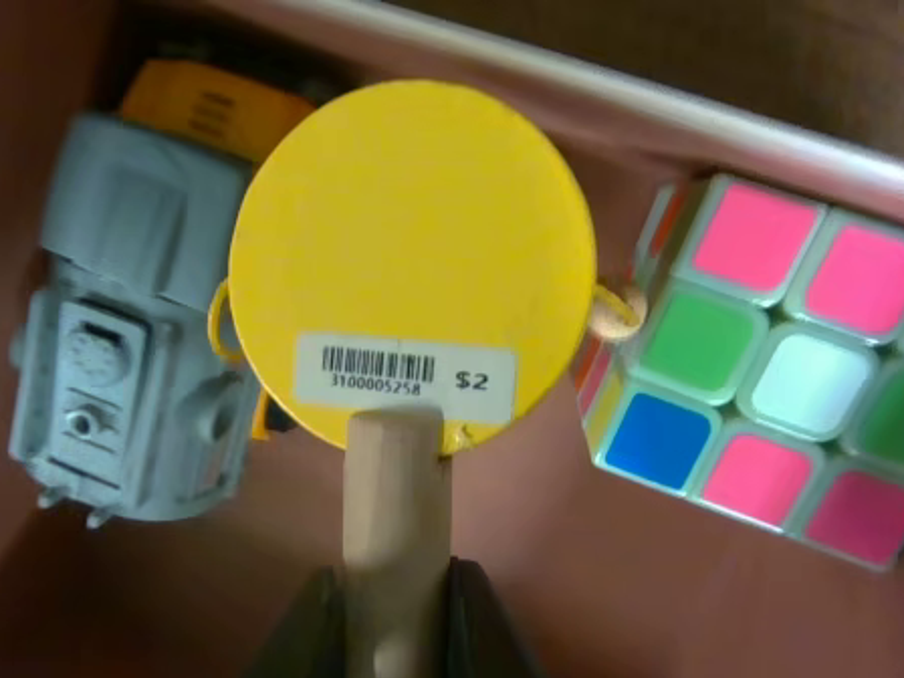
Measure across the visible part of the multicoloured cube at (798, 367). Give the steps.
True size ≈ 5.6 cm
Endpoints: (743, 521), (855, 212)
Apparent size = sqrt((855 - 743)^2 + (521 - 212)^2) = 329 px
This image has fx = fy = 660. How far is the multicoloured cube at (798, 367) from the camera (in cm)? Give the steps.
Depth = focal length * true size / apparent size = 660 * 5.6 / 329 = 11.2 cm
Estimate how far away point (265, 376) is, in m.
0.09
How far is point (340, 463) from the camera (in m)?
0.20
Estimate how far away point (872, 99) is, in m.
0.15
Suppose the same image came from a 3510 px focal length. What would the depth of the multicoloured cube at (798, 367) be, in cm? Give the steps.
Depth = focal length * true size / apparent size = 3510 * 5.6 / 329 = 59.7 cm
